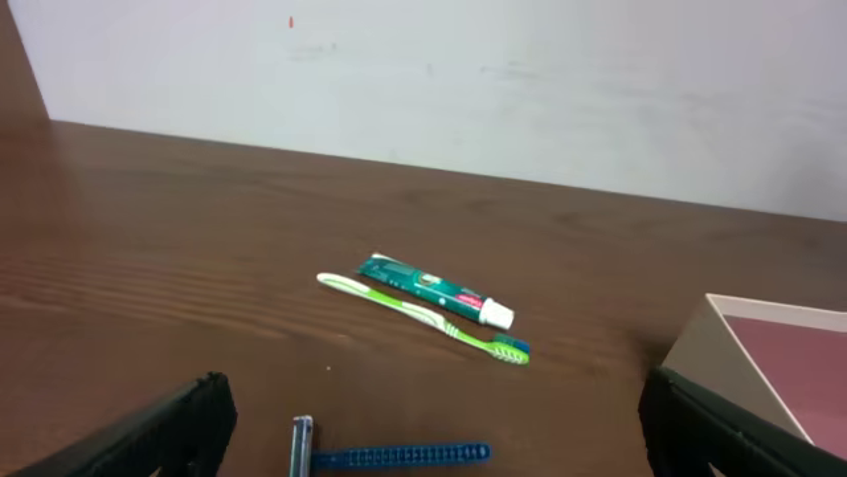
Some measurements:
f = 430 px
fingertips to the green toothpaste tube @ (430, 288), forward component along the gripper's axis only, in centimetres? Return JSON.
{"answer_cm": 23.6}
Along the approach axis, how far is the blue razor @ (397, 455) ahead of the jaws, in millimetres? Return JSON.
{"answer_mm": 97}
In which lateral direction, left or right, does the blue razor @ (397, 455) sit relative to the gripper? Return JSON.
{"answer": "left"}
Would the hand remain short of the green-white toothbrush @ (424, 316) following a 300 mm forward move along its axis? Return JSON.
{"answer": false}
